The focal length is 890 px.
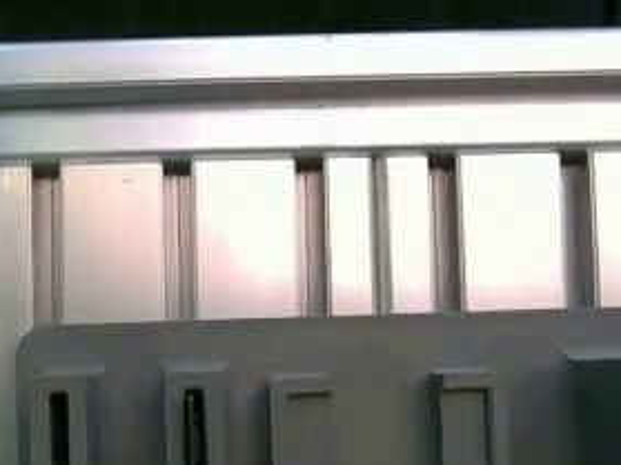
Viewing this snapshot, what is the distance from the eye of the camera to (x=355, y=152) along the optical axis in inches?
10.74

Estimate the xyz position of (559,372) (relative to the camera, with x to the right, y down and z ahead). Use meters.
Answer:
(0.071, 0.041, 0.263)

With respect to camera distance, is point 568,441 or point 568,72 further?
point 568,72

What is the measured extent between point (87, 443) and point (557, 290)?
0.473 ft

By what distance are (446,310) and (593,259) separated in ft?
0.153

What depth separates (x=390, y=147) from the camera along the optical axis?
0.274 m

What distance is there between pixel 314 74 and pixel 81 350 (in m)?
0.107

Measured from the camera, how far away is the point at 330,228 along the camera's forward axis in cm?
26.8

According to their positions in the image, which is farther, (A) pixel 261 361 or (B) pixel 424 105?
(B) pixel 424 105

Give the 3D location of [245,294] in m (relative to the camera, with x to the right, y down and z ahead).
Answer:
(-0.019, 0.019, 0.261)

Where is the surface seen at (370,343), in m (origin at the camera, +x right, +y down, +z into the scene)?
(0.017, 0.032, 0.257)

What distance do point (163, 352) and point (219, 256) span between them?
33mm

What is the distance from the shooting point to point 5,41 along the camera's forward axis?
1.054 metres

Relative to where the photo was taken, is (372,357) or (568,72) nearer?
(372,357)

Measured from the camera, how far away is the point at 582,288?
0.275 m

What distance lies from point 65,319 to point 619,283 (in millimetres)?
164

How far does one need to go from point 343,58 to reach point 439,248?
2.49 inches

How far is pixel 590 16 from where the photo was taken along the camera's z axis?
3.749 feet

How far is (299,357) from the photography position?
25.4 cm

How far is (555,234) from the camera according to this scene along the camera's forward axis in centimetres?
27.5

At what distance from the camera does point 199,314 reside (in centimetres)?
25.8
